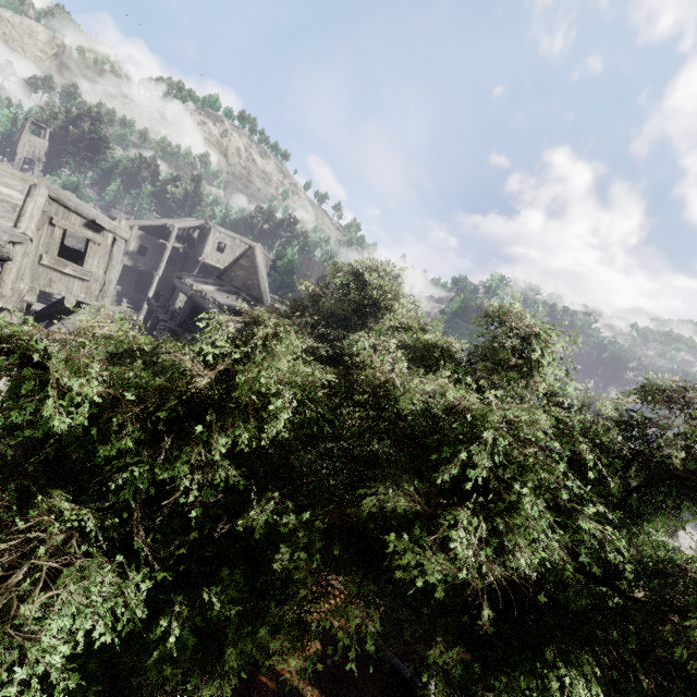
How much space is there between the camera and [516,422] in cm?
377

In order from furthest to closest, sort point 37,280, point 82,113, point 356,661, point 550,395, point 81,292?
point 82,113, point 81,292, point 37,280, point 356,661, point 550,395

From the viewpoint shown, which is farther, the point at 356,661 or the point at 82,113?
the point at 82,113

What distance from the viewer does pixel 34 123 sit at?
59969mm

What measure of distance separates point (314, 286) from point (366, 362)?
7.37 meters

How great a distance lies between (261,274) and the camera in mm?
19875

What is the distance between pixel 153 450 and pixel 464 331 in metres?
42.3

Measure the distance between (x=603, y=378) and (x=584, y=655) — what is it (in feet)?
265

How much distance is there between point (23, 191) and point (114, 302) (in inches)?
1020

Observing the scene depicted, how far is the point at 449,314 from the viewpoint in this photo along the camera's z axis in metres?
42.6

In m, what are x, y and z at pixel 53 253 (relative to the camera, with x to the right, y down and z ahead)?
(-9.31, -3.01, 11.02)

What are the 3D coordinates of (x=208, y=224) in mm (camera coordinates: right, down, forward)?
(-12135, -10718, 30219)

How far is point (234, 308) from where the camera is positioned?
17.3 metres

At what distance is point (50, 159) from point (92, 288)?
84.5m

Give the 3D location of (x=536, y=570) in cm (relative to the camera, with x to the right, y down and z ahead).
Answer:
(188, 222, 349)

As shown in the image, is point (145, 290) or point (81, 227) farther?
point (145, 290)

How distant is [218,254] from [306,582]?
1211 inches

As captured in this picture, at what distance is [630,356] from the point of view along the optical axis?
6738 centimetres

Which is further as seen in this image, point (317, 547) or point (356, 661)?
point (356, 661)

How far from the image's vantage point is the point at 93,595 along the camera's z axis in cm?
305

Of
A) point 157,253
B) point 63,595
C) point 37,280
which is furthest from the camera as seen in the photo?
point 157,253

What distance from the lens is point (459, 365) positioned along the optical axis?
602 centimetres

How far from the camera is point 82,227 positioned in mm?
11234
